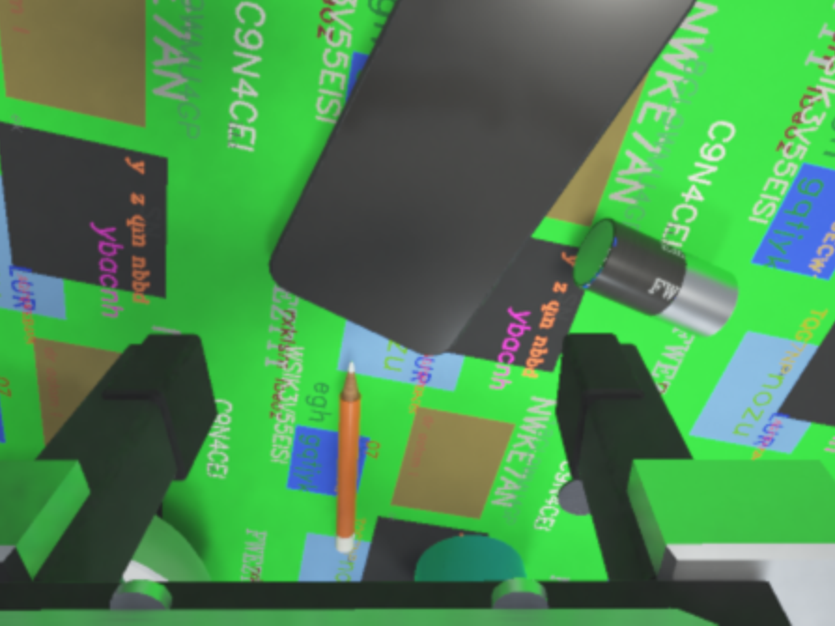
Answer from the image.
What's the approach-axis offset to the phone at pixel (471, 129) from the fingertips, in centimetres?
11 centimetres
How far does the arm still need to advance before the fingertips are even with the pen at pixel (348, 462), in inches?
4 inches
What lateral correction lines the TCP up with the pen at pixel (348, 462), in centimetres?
Left 3 centimetres
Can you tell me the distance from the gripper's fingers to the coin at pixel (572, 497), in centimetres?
20 centimetres
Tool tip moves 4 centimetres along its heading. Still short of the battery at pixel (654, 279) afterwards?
Yes
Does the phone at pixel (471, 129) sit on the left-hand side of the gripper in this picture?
No
